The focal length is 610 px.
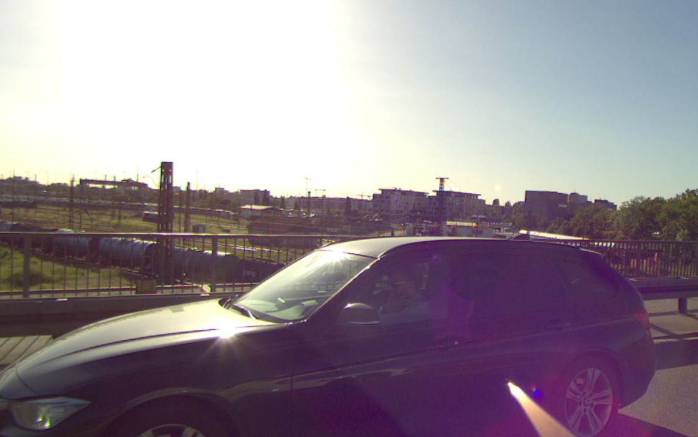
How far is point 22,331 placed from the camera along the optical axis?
22.7 ft

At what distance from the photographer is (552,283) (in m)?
4.19

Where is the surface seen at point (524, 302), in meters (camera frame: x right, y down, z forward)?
(1.26, 0.57, 4.26)

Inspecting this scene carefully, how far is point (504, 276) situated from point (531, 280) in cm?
21

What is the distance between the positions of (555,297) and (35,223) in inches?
275

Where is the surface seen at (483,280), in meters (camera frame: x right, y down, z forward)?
(0.98, 0.43, 4.36)

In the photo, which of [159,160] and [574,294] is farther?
[159,160]

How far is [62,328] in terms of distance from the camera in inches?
244

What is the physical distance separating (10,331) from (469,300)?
17.5 ft

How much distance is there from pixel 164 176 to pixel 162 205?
117cm

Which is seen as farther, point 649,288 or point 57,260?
point 57,260

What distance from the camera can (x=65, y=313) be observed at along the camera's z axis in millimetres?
5934

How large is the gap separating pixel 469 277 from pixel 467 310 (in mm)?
224

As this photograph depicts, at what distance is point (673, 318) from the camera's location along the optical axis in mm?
4709

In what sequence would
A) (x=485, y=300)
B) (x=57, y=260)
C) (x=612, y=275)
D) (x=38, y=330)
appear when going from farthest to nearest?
(x=57, y=260)
(x=38, y=330)
(x=612, y=275)
(x=485, y=300)

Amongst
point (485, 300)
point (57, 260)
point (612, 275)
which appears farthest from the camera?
point (57, 260)

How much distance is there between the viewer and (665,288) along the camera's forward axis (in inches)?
184

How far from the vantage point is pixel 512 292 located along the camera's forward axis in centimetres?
432

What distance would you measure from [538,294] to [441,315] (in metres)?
0.97

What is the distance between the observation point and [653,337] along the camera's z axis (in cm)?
448

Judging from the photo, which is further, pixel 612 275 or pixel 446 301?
pixel 612 275

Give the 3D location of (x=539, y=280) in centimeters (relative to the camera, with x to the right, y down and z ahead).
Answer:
(141, 44, 438)

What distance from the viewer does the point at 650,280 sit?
4.67 metres
